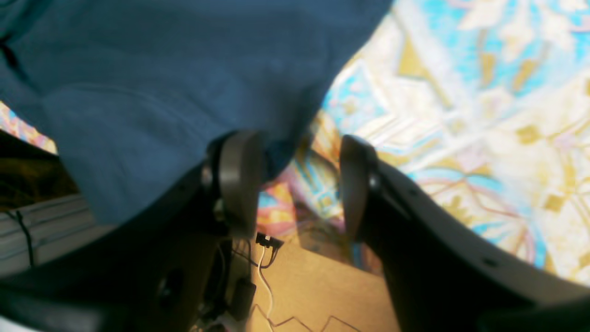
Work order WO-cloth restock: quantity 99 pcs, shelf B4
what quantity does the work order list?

The work order lists 99 pcs.

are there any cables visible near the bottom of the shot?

Yes, thin cables

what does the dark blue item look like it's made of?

Soft fabric

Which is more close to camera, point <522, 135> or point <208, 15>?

point <522, 135>

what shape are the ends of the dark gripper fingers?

The fingertips look rounded and blunt.

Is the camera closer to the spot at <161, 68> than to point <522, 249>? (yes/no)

no

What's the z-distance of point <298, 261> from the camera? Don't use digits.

one thousand eighteen millimetres

